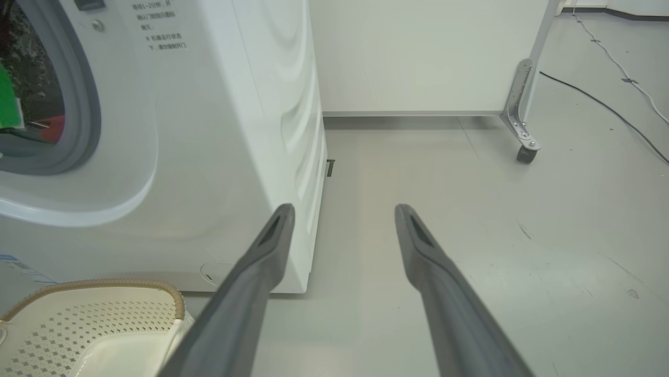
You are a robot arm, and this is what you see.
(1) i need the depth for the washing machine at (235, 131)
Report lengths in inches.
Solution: It's about 9.2 in away.
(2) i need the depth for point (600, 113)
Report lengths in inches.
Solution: It's about 35.5 in away.
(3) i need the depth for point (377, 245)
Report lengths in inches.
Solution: It's about 22.3 in away.
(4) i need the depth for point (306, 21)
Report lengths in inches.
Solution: It's about 20.4 in away.
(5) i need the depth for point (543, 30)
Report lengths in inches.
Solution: It's about 24.0 in away.
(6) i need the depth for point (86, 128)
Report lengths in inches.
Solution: It's about 10.0 in away.
